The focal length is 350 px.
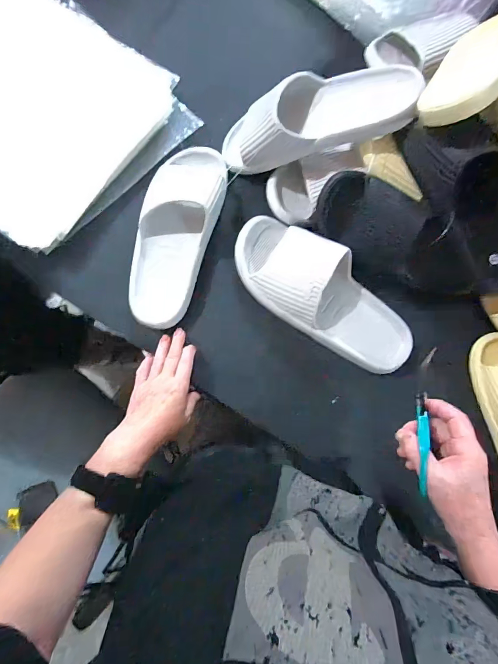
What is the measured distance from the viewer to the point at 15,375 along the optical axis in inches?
31.87

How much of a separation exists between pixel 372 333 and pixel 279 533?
1.124 ft

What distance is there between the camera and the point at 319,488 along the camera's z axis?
13.44 inches

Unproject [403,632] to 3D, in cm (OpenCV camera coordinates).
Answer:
(8.7, 16.9, 19.7)

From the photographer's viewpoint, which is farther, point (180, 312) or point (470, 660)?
point (180, 312)

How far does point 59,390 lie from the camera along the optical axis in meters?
0.861

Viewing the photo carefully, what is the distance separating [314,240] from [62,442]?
2.537 ft

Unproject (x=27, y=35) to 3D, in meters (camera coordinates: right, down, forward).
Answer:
(-0.353, -0.473, 0.555)

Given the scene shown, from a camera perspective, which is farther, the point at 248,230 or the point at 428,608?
the point at 248,230

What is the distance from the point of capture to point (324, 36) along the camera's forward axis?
2.030ft

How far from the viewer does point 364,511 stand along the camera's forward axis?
0.308 metres

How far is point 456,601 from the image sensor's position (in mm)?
245

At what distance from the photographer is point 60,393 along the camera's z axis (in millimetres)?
862

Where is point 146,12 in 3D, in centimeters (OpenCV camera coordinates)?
(-17.8, -55.6, 60.6)

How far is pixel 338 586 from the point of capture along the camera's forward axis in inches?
8.15

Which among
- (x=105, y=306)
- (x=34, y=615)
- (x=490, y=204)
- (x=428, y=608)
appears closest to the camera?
(x=428, y=608)

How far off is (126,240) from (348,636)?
54.7 centimetres

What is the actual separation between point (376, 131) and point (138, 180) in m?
0.348

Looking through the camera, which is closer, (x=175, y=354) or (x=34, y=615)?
(x=34, y=615)

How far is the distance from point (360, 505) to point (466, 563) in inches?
4.54

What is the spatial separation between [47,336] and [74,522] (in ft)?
2.018

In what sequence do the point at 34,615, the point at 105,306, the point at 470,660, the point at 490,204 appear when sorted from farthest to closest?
the point at 105,306, the point at 490,204, the point at 34,615, the point at 470,660

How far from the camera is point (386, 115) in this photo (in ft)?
1.388
